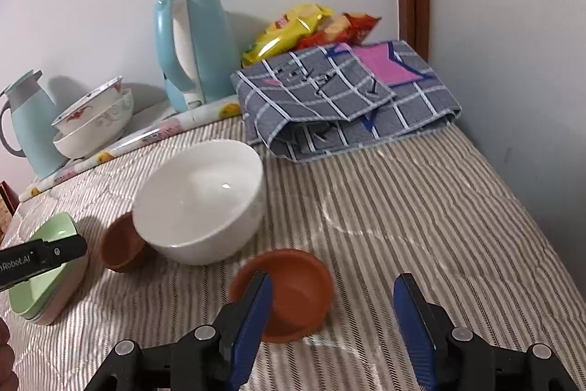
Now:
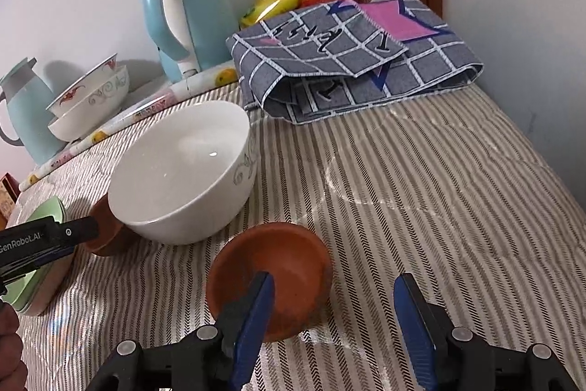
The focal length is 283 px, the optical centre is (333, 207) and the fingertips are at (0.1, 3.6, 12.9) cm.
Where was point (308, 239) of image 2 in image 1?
[311, 262]
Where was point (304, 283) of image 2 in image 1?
[307, 299]
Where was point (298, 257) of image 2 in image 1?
[302, 277]
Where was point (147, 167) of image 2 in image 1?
[166, 194]
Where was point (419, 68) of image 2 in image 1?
[404, 112]
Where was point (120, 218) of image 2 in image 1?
[148, 239]
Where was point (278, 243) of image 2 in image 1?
[285, 266]
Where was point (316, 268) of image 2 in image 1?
[318, 286]
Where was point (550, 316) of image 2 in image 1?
[512, 324]
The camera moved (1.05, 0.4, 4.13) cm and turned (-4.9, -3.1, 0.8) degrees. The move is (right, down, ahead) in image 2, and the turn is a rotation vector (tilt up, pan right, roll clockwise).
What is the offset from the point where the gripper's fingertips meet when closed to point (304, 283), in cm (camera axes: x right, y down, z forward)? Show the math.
Same point in image 1: (307, 299)
Lens distortion: small
With the camera's turn undone = (307, 299) rotated by (4.9, 3.1, -0.8) degrees = (324, 273)
Disparity in x = 324 - 304 = 20 px
Pixels from centre = 324 - 333 = -9 px
Depth = (focal length · move right - pixels from centre · move ahead) / disparity = (283 · 1.05 - (-9) · 4.13) / 20 = (297.15 - (-37.17)) / 20 = 334.32 / 20 = 16.7 cm
Right of the camera = (x - centre x) · depth / focal length = (304 - 333) · 16.7 / 283 = -1.7 cm
Down from the camera = (y - centre y) · depth / focal length = (283 - 207) · 16.7 / 283 = 4.5 cm
Offset = (right, down, depth) - fingertips = (-1.7, 4.5, 16.7) - (0.1, 3.6, 12.9) = (-1.8, 0.9, 3.8) cm
Between the fingers? no
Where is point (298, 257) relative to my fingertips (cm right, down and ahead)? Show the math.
Same point in image 1: (302, 277)
Lens distortion: small
With the camera's turn undone = (302, 277) rotated by (4.9, 3.1, -0.8) degrees = (319, 252)
Disparity in x = 319 - 298 = 21 px
Pixels from centre = 319 - 333 = -14 px
Depth = (focal length · move right - pixels from centre · move ahead) / disparity = (283 · 1.05 - (-14) · 4.13) / 21 = (297.15 - (-57.82)) / 21 = 354.97 / 21 = 16.9 cm
Right of the camera = (x - centre x) · depth / focal length = (298 - 333) · 16.9 / 283 = -2.1 cm
Down from the camera = (y - centre y) · depth / focal length = (257 - 207) · 16.9 / 283 = 3.0 cm
Offset = (right, down, depth) - fingertips = (-2.1, 3.0, 16.9) - (0.1, 3.6, 12.9) = (-2.2, -0.6, 4.0) cm
Between the fingers? no
